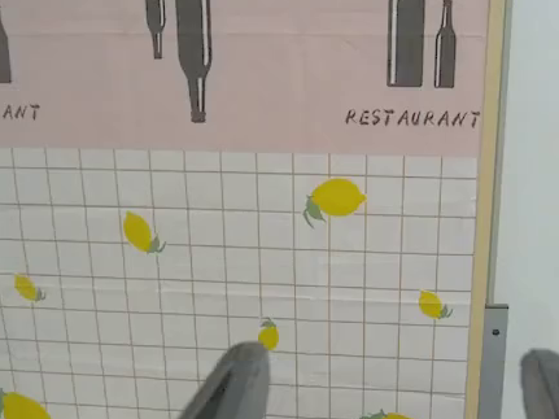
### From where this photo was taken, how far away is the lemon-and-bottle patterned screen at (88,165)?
925 mm

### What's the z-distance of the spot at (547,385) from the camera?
90 mm

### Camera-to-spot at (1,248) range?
971 mm

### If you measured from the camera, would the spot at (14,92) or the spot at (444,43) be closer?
the spot at (444,43)

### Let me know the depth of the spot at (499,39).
775 mm

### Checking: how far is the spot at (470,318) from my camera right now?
826 mm

